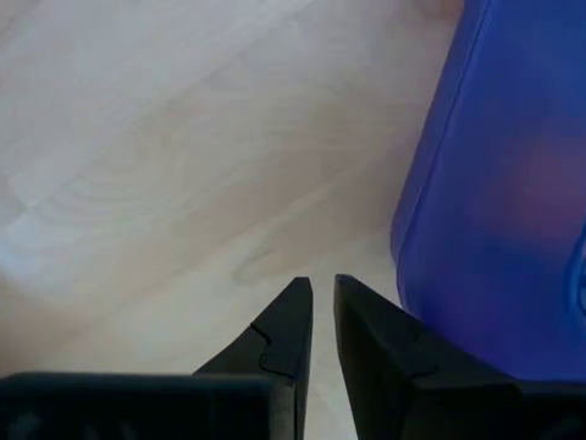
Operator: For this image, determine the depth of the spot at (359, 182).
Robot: Somewhere near 13.0 cm.
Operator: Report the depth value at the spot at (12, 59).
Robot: I'd say 12.1 cm.
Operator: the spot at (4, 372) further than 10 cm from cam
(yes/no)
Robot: yes
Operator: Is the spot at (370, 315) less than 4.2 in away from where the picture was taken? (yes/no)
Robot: yes
